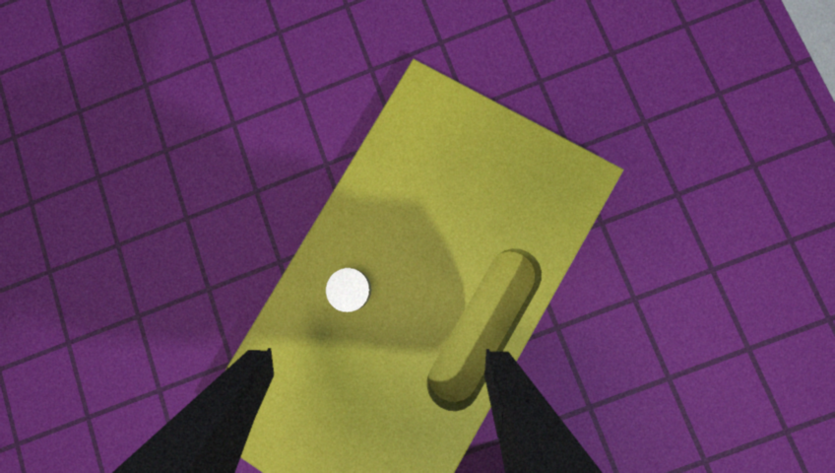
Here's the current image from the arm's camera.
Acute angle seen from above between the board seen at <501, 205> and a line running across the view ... 60°
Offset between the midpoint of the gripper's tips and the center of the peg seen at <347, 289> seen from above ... 2.6 centimetres
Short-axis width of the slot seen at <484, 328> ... 1.9 centimetres
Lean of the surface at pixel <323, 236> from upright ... 90°
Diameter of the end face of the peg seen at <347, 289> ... 1.5 centimetres
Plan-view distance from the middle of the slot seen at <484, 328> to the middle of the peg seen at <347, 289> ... 5.0 centimetres
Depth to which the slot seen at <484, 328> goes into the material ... 1.4 centimetres
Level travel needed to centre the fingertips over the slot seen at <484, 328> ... 3.3 centimetres
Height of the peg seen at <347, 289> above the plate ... 0.6 centimetres
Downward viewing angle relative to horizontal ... 82°
